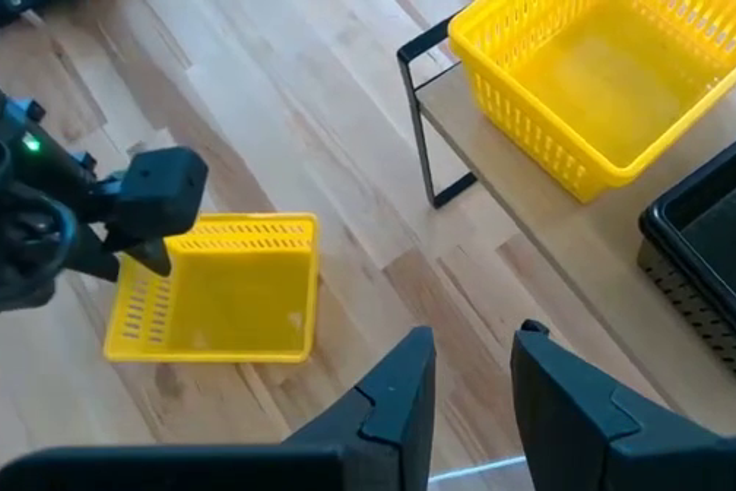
Query: I'd like the distance from the camera to the yellow basket located at [619, 73]. Give it in cm. Return JSON.
Result: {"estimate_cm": 28.1}
Query: Can you confirm the jaws are lined up with the yellow basket located at [619, 73] to within 5 cm? Return JSON.
Result: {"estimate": false}
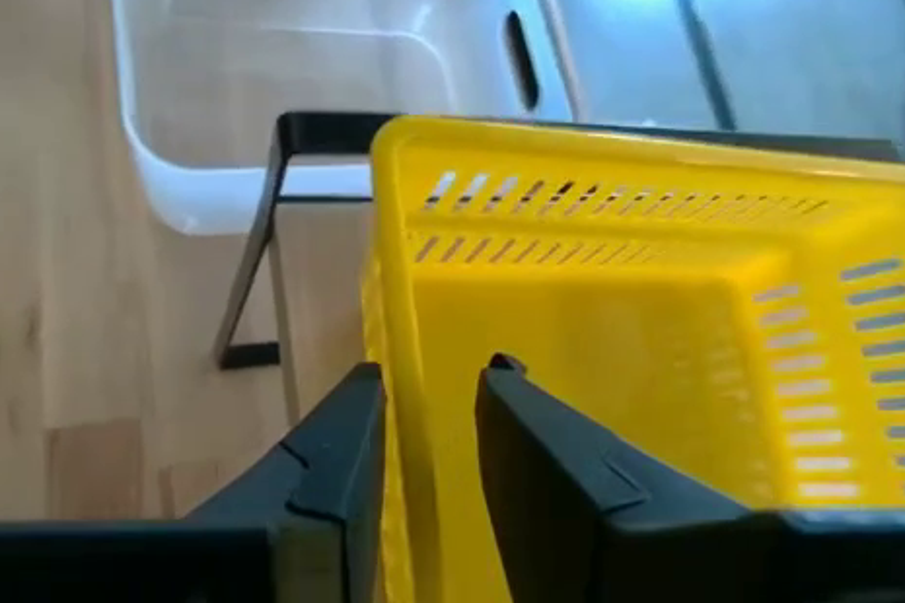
Query: I'd like the distance from the camera to the yellow basket located at [674, 319]. Give it in cm. Return JSON.
Result: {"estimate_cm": 18.8}
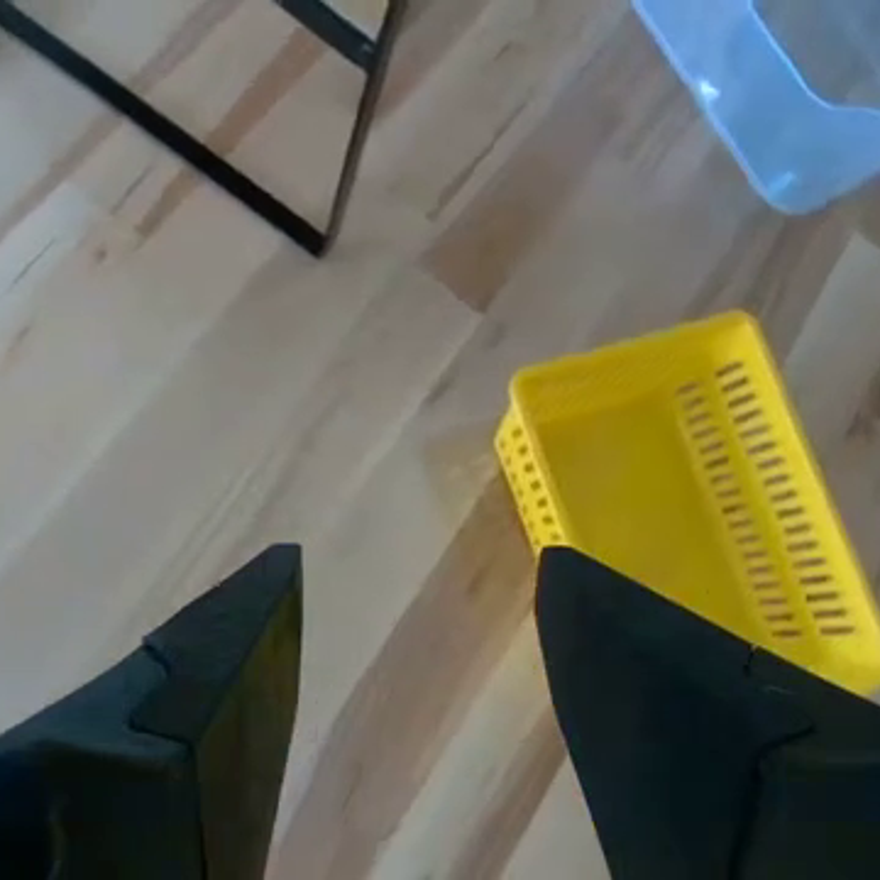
Query: I'd like the distance from the camera to the yellow basket located at [707, 499]. Give it in cm. Return JSON.
Result: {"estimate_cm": 35.9}
